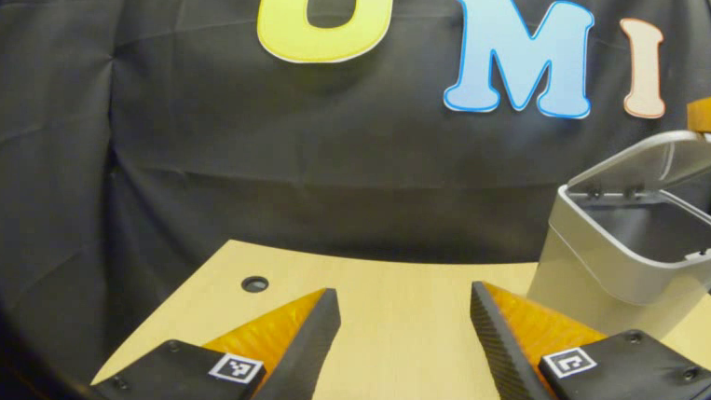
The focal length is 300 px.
distance the point at (160, 75) and the point at (311, 131)
Give it in centimeters. -> 45.8 centimetres
Say the depth of the point at (150, 141). Give it in centimeters. -> 65.0 centimetres
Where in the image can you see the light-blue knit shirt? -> no light-blue knit shirt visible
Could you estimate how far the desk at (401, 337) is from the camera (centimeters)? -> 42.1 centimetres
